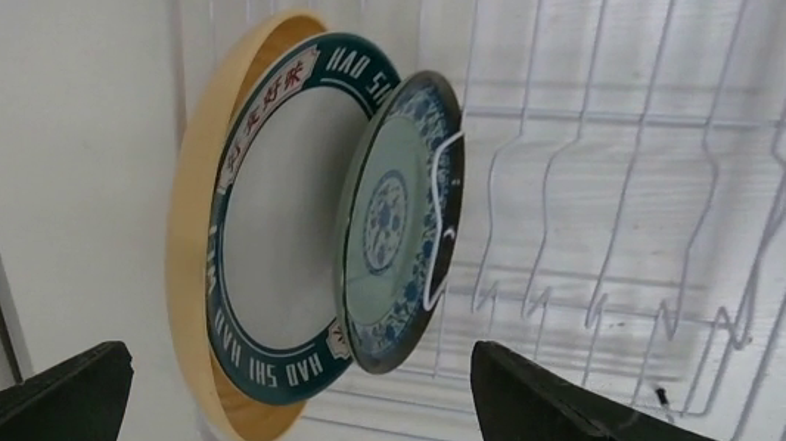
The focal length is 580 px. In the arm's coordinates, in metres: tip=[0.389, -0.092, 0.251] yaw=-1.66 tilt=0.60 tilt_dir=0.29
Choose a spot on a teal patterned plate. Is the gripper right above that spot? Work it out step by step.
Teal patterned plate: at (400, 201)
Where the gripper would land: (379, 228)
Error right in the image ≈ 0.006 m
Error up in the image ≈ 0.010 m
Image right, in the arm's axes = (cos(yaw), sin(yaw)) = (cos(-1.66), sin(-1.66)) = (-0.089, -0.996)
Image up, in the arm's axes = (-sin(yaw), cos(yaw)) = (0.996, -0.089)
Move = error right × image right + error up × image up = 0.006 × (-0.089, -0.996) + 0.010 × (0.996, -0.089) = (0.009, -0.007) m
Target = tip + move = (0.389, -0.092) + (0.009, -0.007) = (0.398, -0.099) m
Length of the move = √(0.009² + (-0.007)²) = 0.011 m
Lined up (within 0.02 m)? 0.011 < 0.02, so yes
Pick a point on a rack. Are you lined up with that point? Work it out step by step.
Rack: at (611, 58)
Where the gripper would land: (379, 228)
Error right in the image ≈ 0.111 m
Error up in the image ≈ 0.080 m
Image right, in the arm's axes = (cos(yaw), sin(yaw)) = (cos(-1.66), sin(-1.66)) = (-0.089, -0.996)
Image up, in the arm's axes = (-sin(yaw), cos(yaw)) = (0.996, -0.089)
Move = error right × image right + error up × image up = 0.111 × (-0.089, -0.996) + 0.080 × (0.996, -0.089) = (0.070, -0.118) m
Target = tip + move = (0.389, -0.092) + (0.070, -0.118) = (0.459, -0.210) m
Length of the move = √(0.070² + (-0.118)²) = 0.137 m
Lined up (within 0.02 m)? 0.137 ≥ 0.02, so no
